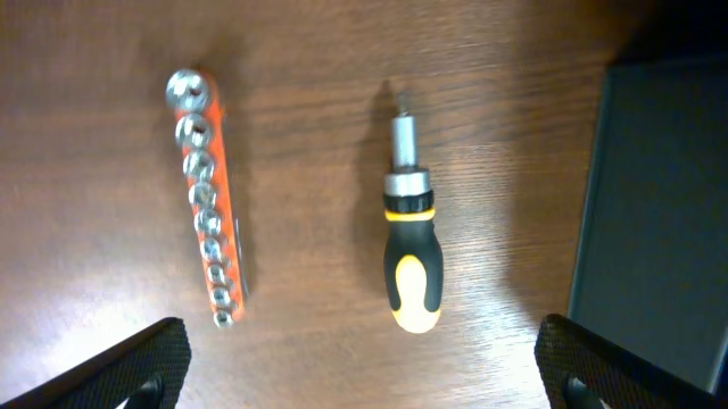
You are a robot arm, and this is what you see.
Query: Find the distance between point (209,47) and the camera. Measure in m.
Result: About 0.162 m
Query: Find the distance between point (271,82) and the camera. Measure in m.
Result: About 0.170 m
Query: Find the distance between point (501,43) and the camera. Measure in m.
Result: About 0.177 m
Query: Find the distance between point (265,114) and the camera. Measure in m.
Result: About 0.174 m
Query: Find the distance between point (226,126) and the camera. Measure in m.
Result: About 0.173 m
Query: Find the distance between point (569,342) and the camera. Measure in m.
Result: About 0.081 m
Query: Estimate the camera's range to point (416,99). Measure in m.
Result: About 0.180 m
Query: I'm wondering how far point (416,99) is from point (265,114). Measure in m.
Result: About 0.073 m
